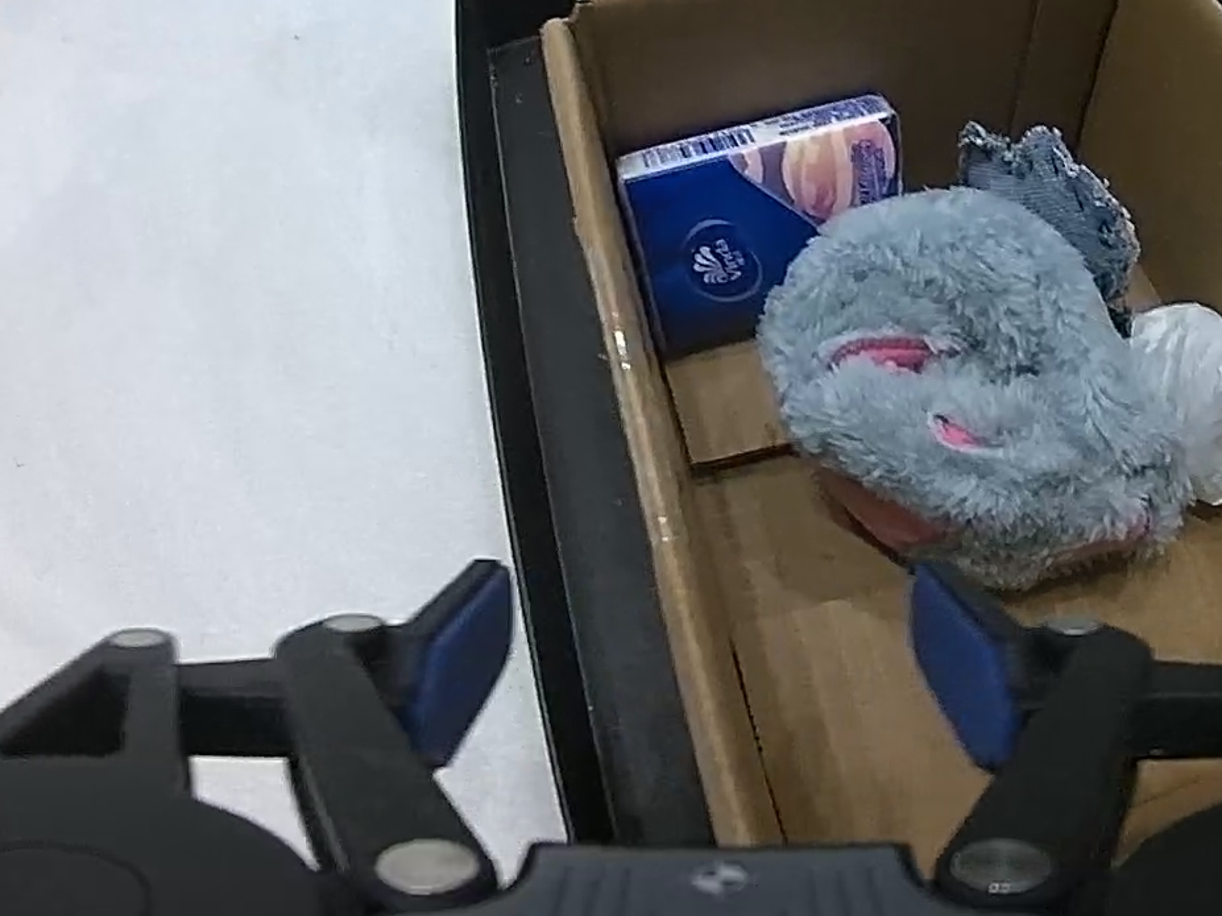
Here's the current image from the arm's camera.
### From the camera's point of view, is the blue tissue pack or the grey plush at (1024, 361) farther away?
I think the blue tissue pack.

### Looking at the picture, what's the actual width of the grey plush at (1024, 361)? Roughly is fine.
7 cm wide.

### Please estimate how far the blue tissue pack at (724, 206) lies from the grey plush at (1024, 361). Roughly is fine.
The distance is about 9 cm.

